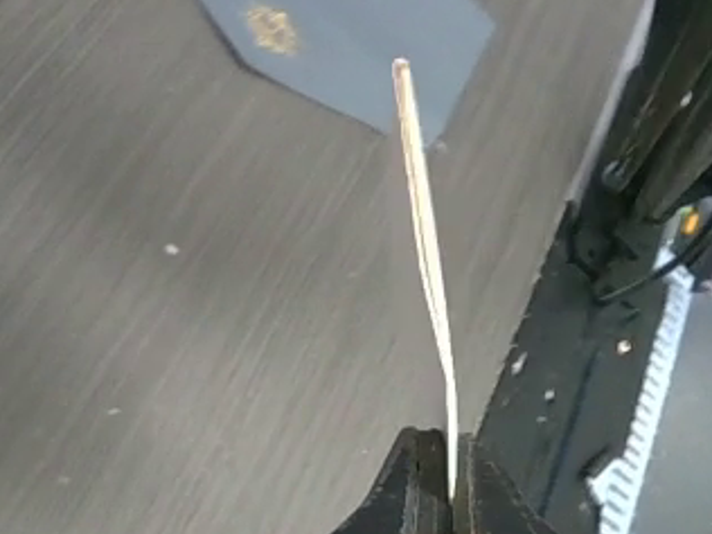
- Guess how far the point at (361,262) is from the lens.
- 0.478 m or so.
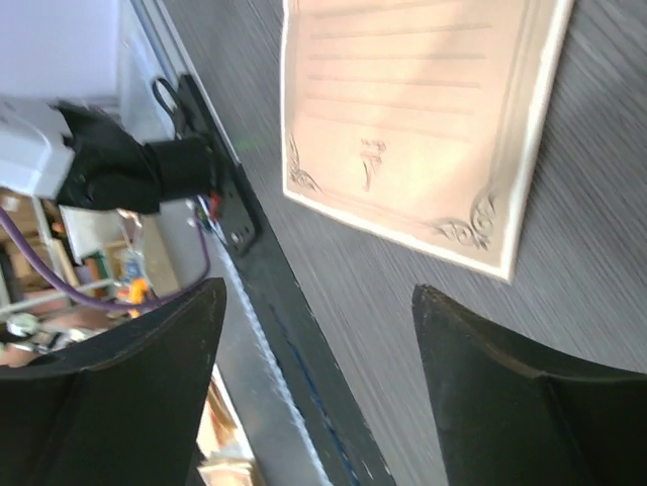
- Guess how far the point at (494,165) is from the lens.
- 0.183 m or so.
